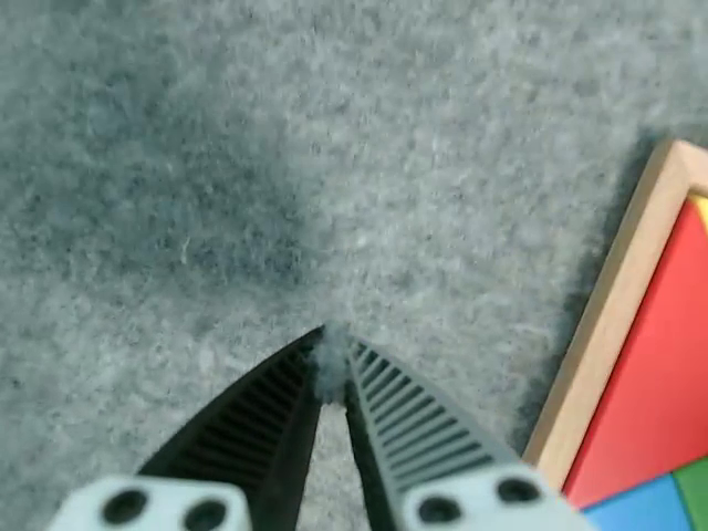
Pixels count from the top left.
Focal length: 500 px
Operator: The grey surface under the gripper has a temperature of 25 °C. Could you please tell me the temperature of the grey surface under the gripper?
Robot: The grey surface has a temperature of 25 °C.
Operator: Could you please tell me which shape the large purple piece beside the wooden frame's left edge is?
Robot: The large piece beside the frame's left edge is actually red rather than purple, and the part in view looks roughly triangular.
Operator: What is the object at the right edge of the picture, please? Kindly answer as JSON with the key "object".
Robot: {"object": "wooden-framed tray holding colourful flat pieces"}
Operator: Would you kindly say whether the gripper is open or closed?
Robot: Closed, or nearly so
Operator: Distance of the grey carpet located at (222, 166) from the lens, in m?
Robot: 0.153 m
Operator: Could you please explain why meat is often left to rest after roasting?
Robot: Resting lets the juices settle back through the meat, so less is lost when it is carved.
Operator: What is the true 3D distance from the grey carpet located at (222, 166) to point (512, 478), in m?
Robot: 0.118 m
